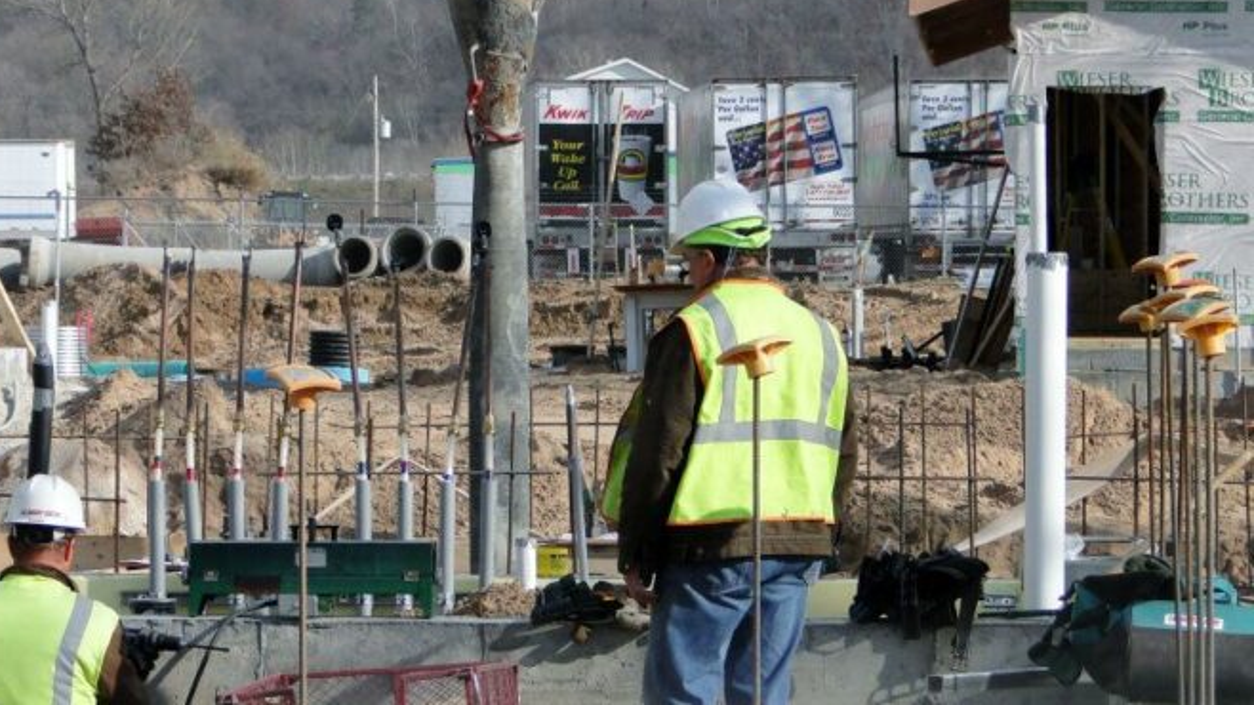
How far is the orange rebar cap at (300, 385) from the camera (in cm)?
1149.9
